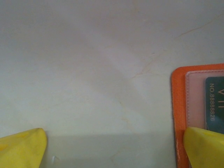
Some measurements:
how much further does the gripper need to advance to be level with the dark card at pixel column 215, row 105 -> 1.0 cm
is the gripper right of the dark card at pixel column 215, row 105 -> No
